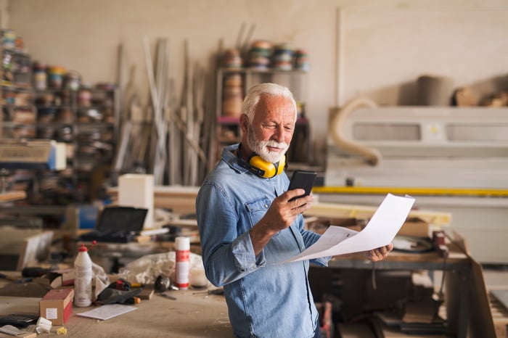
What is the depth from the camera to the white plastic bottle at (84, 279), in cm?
219.1
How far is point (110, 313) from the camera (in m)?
2.145
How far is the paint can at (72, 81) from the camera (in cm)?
702.7
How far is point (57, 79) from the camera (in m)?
7.023
